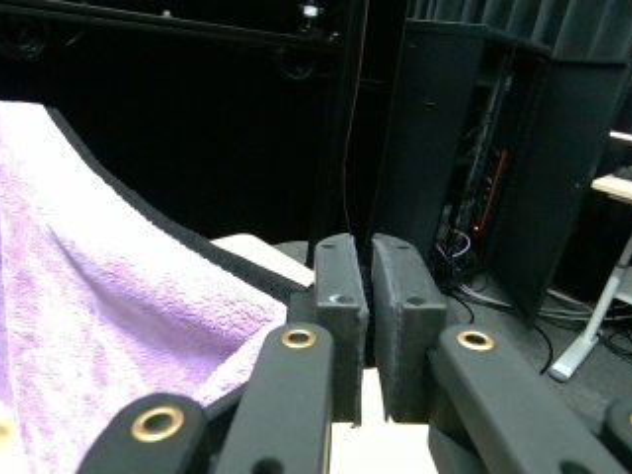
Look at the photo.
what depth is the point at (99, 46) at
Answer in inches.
43.3 in
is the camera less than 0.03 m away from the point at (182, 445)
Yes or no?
No
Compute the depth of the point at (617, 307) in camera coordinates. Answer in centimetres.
200.0 cm
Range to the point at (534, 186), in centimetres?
183.9 cm
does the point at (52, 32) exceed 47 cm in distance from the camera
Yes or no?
Yes
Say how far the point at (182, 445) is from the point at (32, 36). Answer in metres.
1.202 m
